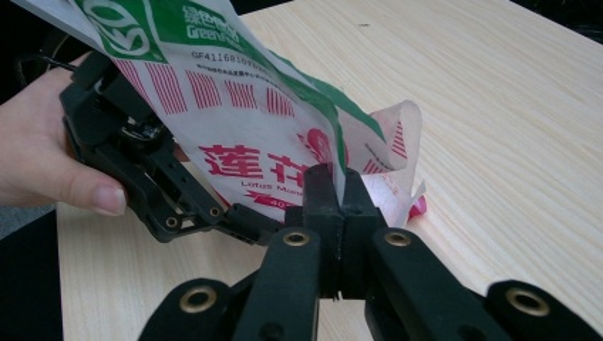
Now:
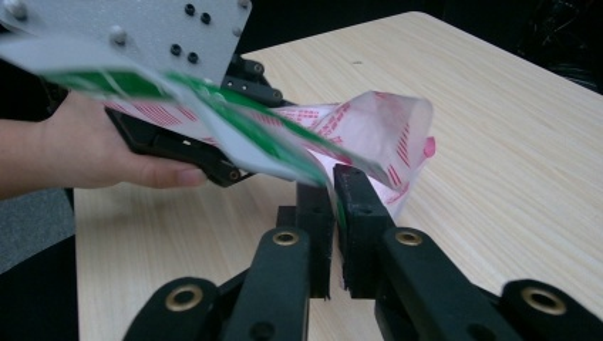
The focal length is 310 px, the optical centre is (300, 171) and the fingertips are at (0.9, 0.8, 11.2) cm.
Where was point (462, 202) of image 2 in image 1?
[479, 184]
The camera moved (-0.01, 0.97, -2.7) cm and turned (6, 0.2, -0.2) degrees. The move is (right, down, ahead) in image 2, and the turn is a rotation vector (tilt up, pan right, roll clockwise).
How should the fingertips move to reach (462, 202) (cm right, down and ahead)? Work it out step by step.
Same point in image 1: (479, 184)
Lens distortion: small
Corrected for the turn = (479, 184) rotated by (-6, -0.2, 0.2) degrees = (479, 217)
Parallax in x = 479 - 462 = 17 px
Pixels from centre = 479 - 300 = 179 px
Depth = (focal length × move right - pixels from centre × move ahead) / parallax = (310 × (-0.01) - 179 × (-2.7)) / 17 = (-3.1 - (-483.3)) / 17 = 480.2 / 17 = 28.2 cm
Right of the camera ≈ 14.9 cm
Down from the camera ≈ 2.9 cm
From the fingertips = (right, down, depth) - fingertips = (14.9, 2.9, 28.2) - (0.9, 0.8, 11.2) = (14.0, 2.1, 17.0) cm
Between the fingers? no
